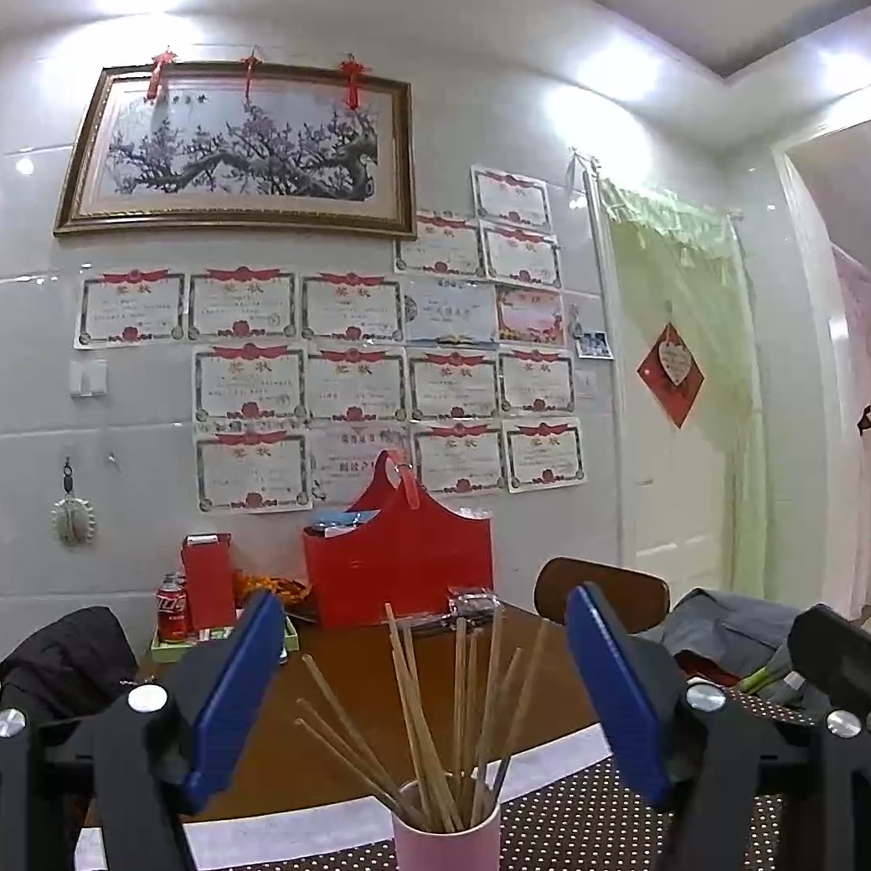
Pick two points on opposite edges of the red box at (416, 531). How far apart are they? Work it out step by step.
True size ≈ 39.5 cm
Edges: (304, 552), (481, 519)
Size in pixels = √((481 − 304)² + (552 − 519)²) = 180 px
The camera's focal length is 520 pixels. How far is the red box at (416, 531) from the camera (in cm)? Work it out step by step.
Distance = focal length × true size / size in pixels = 520 × 39.5 / 180 = 114.1 cm
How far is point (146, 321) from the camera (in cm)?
105.2
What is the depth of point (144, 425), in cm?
105.5
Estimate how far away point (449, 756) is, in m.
0.54
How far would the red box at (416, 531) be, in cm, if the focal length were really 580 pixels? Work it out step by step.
Distance = focal length × true size / size in pixels = 580 × 39.5 / 180 = 127.3 cm
